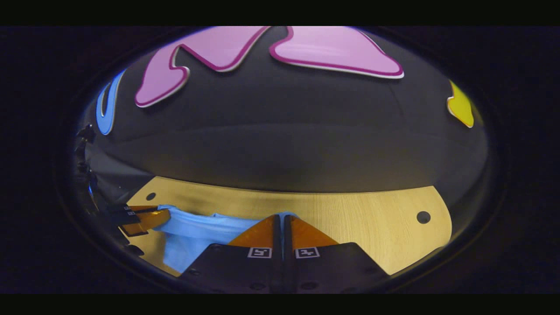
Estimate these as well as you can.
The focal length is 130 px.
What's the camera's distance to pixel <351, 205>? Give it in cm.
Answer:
around 28.2 centimeters
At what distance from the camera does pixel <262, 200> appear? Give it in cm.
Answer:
around 33.2 centimeters
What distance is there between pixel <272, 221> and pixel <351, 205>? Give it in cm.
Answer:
around 24.7 centimeters
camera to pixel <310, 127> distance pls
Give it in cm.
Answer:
around 17.2 centimeters
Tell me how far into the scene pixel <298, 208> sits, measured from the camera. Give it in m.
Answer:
around 0.300 meters
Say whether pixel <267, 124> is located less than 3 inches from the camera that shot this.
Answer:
no
